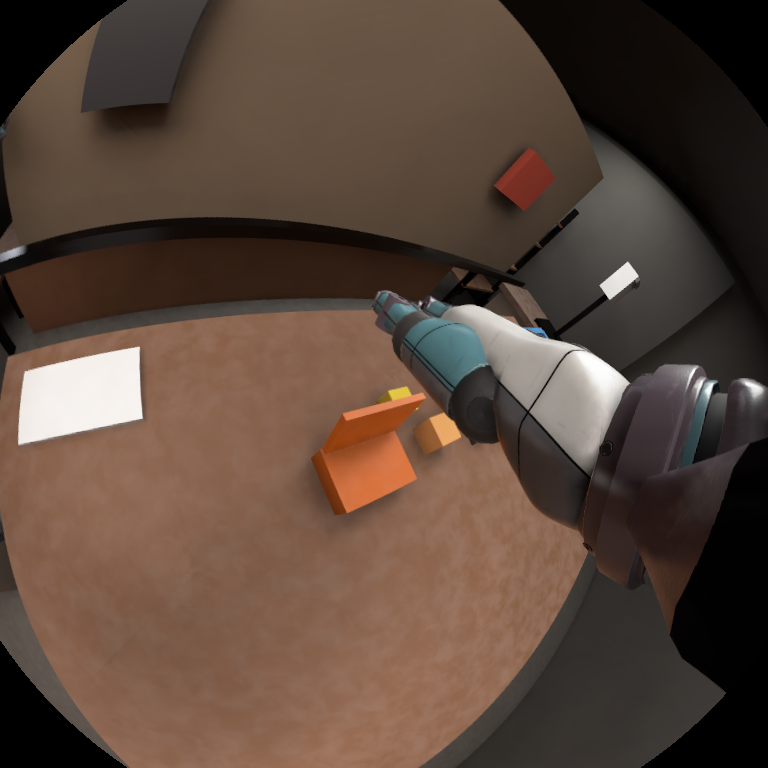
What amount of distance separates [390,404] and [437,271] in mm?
2030

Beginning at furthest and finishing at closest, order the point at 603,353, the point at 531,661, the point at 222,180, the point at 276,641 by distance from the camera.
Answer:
1. the point at 603,353
2. the point at 531,661
3. the point at 222,180
4. the point at 276,641

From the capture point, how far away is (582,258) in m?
1.94

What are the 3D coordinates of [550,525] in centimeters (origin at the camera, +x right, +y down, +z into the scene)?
(48.7, 41.4, 64.0)

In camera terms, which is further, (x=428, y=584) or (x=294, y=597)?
(x=428, y=584)

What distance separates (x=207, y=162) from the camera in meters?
0.32

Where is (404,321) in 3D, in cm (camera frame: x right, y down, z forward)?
(1.0, -3.1, 13.7)

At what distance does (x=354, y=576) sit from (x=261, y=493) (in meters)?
0.19

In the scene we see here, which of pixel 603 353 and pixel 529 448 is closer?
pixel 529 448

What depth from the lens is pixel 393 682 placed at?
10.61 inches

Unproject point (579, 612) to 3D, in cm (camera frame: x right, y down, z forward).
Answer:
(188.0, 219.7, 154.3)

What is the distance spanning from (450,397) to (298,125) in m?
0.56

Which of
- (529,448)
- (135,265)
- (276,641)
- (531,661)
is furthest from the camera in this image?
(531,661)

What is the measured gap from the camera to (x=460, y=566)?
450 millimetres

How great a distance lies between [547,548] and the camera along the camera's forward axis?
59.0cm

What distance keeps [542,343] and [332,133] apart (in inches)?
22.68

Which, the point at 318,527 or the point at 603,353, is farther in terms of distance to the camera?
the point at 603,353

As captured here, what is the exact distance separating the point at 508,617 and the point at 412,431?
50.3 cm

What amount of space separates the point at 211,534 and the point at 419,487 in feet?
1.21

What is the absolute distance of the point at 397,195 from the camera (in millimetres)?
591

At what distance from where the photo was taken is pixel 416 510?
47.1 cm

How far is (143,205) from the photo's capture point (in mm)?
306

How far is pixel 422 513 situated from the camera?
0.47 meters
